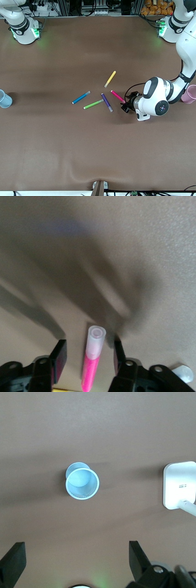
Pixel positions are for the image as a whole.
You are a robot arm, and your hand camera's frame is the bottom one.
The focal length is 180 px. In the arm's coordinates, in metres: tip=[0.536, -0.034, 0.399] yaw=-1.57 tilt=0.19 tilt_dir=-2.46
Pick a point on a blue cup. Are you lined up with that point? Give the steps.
Blue cup: at (82, 482)
Going straight down, the gripper lands at: (68, 466)
Gap right in the image ≈ 0.041 m
Gap up in the image ≈ -0.052 m
Image right, in the arm's axes = (cos(yaw), sin(yaw)) = (cos(-1.57), sin(-1.57)) = (0.001, -1.000)
Image up, in the arm's axes = (-sin(yaw), cos(yaw)) = (1.000, 0.001)
Move = gap right * image right + gap up * image up = 0.041 * (0.001, -1.000) + (-0.052) * (1.000, 0.001) = (-0.052, -0.041) m
Goal = tip + move = (0.536, -0.034) + (-0.052, -0.041) = (0.484, -0.075) m
Length of the move = sqrt((-0.052)^2 + (-0.041)^2) = 0.066 m
Lined up (within 0.02 m)? 0.066 >= 0.02, so no
